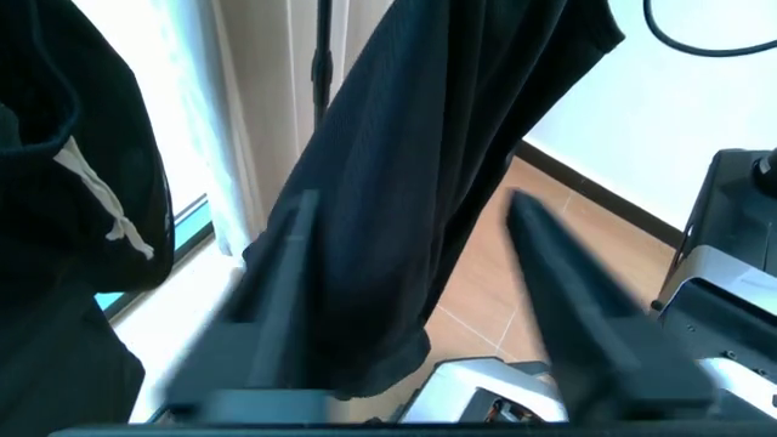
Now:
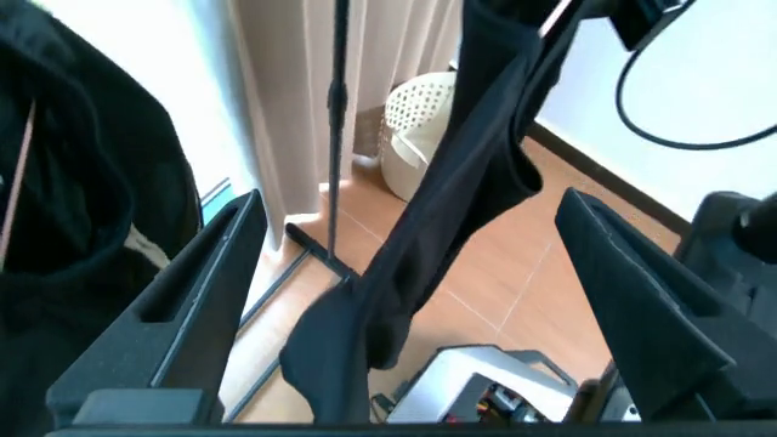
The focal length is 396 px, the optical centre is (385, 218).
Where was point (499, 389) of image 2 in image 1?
[505, 406]
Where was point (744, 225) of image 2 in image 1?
[765, 171]
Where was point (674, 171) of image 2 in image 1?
[658, 177]
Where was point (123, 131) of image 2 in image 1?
[77, 74]
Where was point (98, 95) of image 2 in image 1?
[47, 22]
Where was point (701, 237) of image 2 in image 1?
[721, 191]
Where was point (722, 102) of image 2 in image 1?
[698, 103]
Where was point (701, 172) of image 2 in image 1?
[684, 176]
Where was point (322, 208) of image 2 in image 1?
hidden
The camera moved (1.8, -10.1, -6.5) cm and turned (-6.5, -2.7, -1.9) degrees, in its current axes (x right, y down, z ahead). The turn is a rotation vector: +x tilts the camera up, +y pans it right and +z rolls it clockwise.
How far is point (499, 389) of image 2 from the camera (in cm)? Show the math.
Same point in image 1: (505, 406)
Lens distortion: small
With the camera's turn undone = (505, 406) rotated by (6.5, 2.7, 1.9) degrees = (514, 360)
Parallax in y = 360 - 389 = -29 px
Pixels from centre = 360 - 218 = 142 px
Depth = (focal length × move down - pixels from centre × move ahead) / parallax = (396 × (-10.1) - 142 × (-6.5)) / (-29) = (-3999.6 - (-923)) / (-29) = -3076.6 / (-29) = 106.1 cm
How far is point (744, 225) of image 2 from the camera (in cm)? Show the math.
Same point in image 1: (765, 171)
Lens distortion: small
With the camera's turn undone = (765, 171) rotated by (6.5, 2.7, 1.9) degrees = (813, 135)
Parallax in y = 135 - 225 = -90 px
Pixels from centre = 135 - 218 = -83 px
Depth = (focal length × move down - pixels from centre × move ahead) / parallax = (396 × (-10.1) - (-83) × (-6.5)) / (-90) = (-3999.6 - 539.5) / (-90) = -4539.1 / (-90) = 50.4 cm
